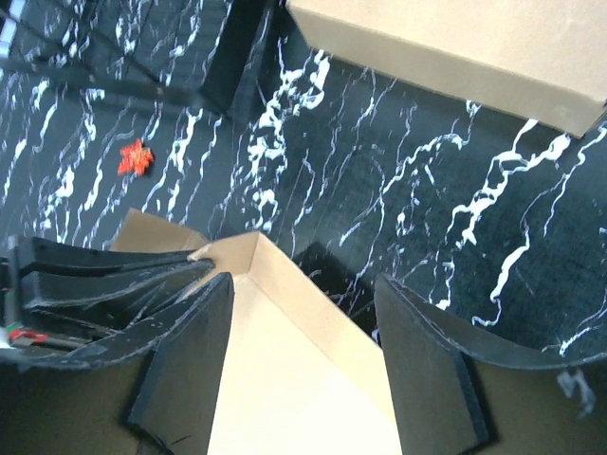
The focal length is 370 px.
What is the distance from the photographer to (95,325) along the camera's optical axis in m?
0.246

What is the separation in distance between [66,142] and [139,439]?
550mm

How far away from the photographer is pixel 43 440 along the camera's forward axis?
0.157ft

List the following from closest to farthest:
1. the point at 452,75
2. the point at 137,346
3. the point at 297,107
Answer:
the point at 137,346, the point at 452,75, the point at 297,107

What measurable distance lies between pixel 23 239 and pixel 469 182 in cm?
32.8

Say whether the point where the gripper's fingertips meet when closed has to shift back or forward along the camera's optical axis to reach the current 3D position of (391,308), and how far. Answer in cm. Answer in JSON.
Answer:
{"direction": "back", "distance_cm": 2.6}

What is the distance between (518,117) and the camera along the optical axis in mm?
299

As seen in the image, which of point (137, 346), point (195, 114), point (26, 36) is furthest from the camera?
point (26, 36)

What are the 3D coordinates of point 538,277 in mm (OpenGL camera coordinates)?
(177, -35, -283)

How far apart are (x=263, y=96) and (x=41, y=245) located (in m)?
0.252

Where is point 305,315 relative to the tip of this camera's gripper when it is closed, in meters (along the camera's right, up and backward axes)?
(0.001, -0.047, -0.144)

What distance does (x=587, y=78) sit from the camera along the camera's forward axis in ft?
0.759

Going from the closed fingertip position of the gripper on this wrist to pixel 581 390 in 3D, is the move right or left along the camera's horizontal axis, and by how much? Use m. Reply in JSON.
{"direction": "right", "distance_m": 0.034}

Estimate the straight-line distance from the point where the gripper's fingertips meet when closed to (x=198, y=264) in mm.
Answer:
158

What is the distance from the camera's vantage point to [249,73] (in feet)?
1.320

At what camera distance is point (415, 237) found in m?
0.320

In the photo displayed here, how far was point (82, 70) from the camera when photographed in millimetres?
389

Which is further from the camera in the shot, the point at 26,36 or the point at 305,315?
the point at 26,36

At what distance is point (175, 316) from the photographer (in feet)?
0.319

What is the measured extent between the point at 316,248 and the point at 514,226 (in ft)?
0.552

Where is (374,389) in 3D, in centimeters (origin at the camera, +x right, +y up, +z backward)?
(4.9, -11.5, -27.0)

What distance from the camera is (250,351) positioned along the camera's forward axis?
29.6 centimetres

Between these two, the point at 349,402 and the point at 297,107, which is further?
the point at 297,107

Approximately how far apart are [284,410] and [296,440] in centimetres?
2.2

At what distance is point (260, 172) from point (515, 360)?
13.50 inches

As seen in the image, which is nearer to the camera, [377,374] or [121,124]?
[377,374]

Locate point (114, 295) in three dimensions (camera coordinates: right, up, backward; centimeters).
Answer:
(-12.7, -4.2, -24.3)
